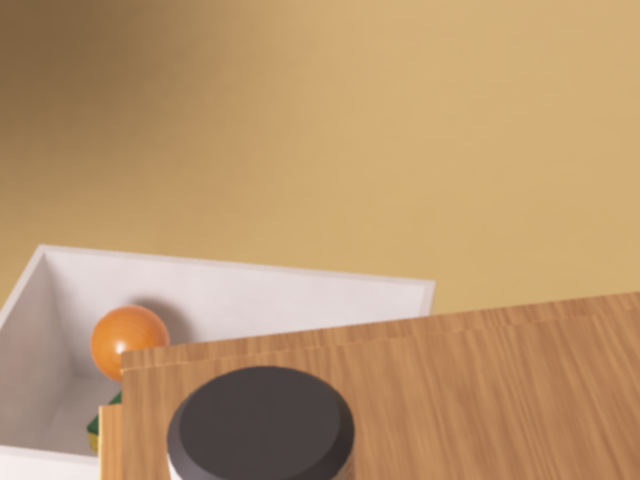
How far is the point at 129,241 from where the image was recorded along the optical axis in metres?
1.524

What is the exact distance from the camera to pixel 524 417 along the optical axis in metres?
0.544

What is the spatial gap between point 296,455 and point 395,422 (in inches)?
7.68

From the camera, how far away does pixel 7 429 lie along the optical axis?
3.913 feet

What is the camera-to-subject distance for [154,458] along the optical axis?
535 millimetres

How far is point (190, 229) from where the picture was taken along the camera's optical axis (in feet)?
5.041

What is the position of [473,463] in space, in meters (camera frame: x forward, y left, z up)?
(0.525, -0.061, -0.090)

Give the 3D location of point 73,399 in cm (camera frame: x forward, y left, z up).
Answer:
(132.1, 24.9, -16.1)

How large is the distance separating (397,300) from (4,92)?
0.826 meters

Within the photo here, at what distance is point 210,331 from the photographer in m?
1.265

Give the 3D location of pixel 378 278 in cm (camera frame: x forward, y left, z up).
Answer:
(118.7, -5.3, -3.5)

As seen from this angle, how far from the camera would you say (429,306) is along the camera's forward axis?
1153mm

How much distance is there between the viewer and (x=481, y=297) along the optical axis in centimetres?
141.7

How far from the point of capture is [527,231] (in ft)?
4.929

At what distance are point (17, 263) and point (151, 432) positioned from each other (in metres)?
0.996
